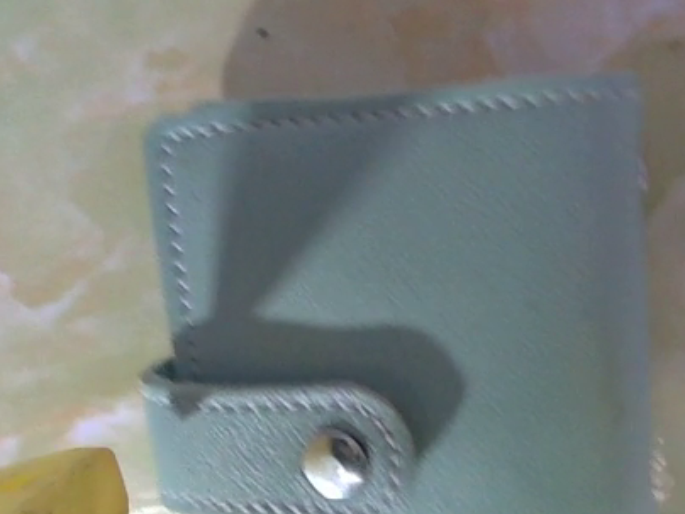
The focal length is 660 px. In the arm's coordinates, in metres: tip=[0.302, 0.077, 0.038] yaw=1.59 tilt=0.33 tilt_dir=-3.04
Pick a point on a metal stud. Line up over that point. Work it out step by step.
Metal stud: pixel (336, 463)
Spot straight below the gripper: (451, 457)
Offset right in the image ≈ -0.017 m
Offset up in the image ≈ 0.000 m
Image right, in the arm's axes = (cos(yaw), sin(yaw)) = (cos(1.59), sin(1.59)) = (-0.019, 1.000)
Image up, in the arm's axes = (-sin(yaw), cos(yaw)) = (-1.000, -0.019)
Move = offset right × image right + offset up × image up = -0.017 × (-0.019, 1.000) + 0.000 × (-1.000, -0.019) = (0.000, -0.017) m
Target = tip + move = (0.302, 0.077) + (0.000, -0.017) = (0.302, 0.060) m
Length of the move = √(0.000² + (-0.017)²) = 0.017 m
Lined up to begin with (within 0.02 m)? 0.017 < 0.02, so yes
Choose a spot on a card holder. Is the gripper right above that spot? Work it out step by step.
Card holder: pixel (417, 318)
Spot straight below the gripper: (451, 457)
Offset right in the image ≈ -0.005 m
Offset up in the image ≈ 0.021 m
Image right, in the arm's axes = (cos(yaw), sin(yaw)) = (cos(1.59), sin(1.59)) = (-0.019, 1.000)
Image up, in the arm's axes = (-sin(yaw), cos(yaw)) = (-1.000, -0.019)
Move = offset right × image right + offset up × image up = -0.005 × (-0.019, 1.000) + 0.021 × (-1.000, -0.019) = (-0.021, -0.005) m
Target = tip + move = (0.302, 0.077) + (-0.021, -0.005) = (0.281, 0.072) m
Length of the move = √((-0.021)² + (-0.005)²) = 0.022 m
Lined up (within 0.02 m)? 0.022 ≥ 0.02, so no
